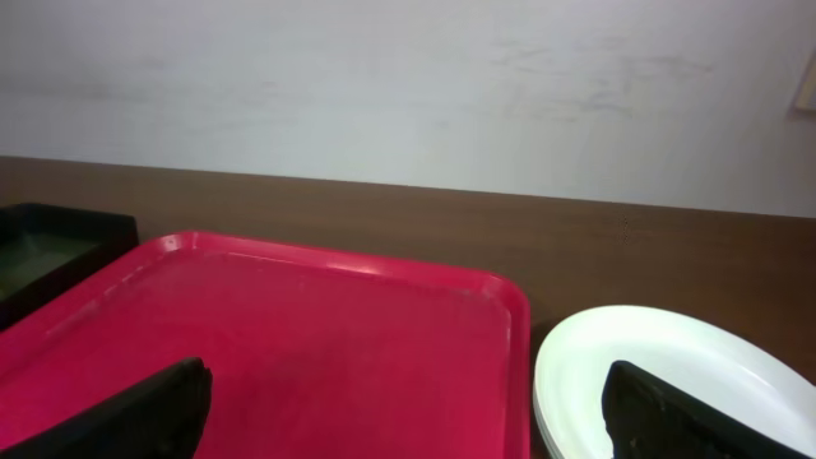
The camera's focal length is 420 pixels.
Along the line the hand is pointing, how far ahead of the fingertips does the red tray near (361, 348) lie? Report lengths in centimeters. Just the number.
19.4

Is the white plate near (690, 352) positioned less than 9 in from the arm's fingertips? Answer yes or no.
no

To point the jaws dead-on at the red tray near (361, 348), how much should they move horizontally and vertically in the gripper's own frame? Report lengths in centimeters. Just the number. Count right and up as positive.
-3.6, -15.9

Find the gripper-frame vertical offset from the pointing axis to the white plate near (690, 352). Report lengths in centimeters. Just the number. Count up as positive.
-14.5

